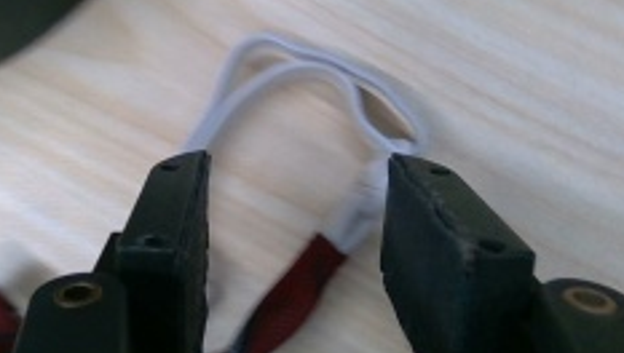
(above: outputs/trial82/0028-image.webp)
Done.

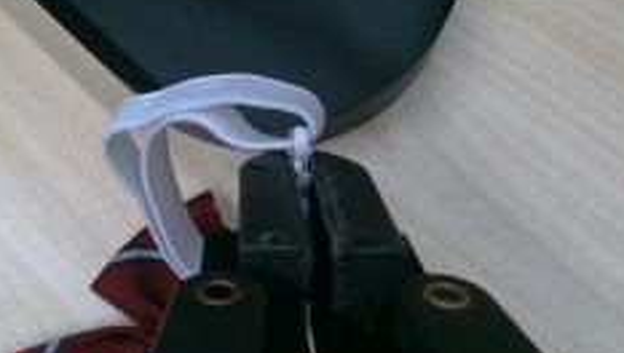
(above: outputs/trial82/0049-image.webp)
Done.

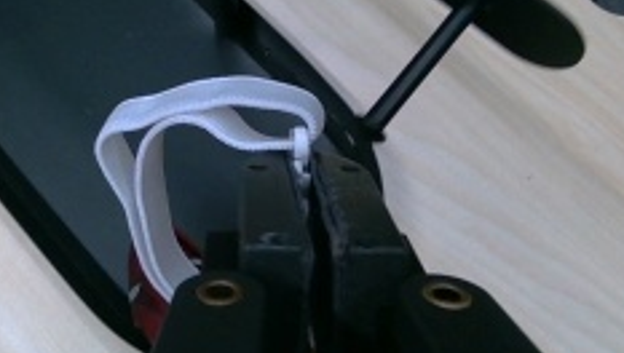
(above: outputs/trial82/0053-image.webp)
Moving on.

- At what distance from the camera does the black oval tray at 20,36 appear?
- Roughly 30.8 cm.
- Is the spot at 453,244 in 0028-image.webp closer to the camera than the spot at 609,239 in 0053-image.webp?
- Yep.
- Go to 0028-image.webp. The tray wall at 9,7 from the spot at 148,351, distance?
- Roughly 9.3 cm.
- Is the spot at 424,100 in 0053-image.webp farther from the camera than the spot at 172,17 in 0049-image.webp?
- Yep.
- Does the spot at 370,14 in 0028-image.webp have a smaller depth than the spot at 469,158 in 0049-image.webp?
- Yep.
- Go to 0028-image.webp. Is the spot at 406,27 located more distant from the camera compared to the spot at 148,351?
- Yep.
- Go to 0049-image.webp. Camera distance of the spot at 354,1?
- Roughly 25.0 cm.
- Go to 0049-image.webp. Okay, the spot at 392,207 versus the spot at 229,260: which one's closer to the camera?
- The spot at 229,260.
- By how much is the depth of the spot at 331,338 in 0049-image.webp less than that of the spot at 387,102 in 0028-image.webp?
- 6.2 cm.
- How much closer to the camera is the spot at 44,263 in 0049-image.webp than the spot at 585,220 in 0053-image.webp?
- 9.2 cm.
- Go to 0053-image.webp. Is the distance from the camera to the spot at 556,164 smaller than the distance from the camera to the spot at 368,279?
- Nope.
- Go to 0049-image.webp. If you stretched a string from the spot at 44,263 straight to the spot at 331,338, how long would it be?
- Roughly 18.5 cm.
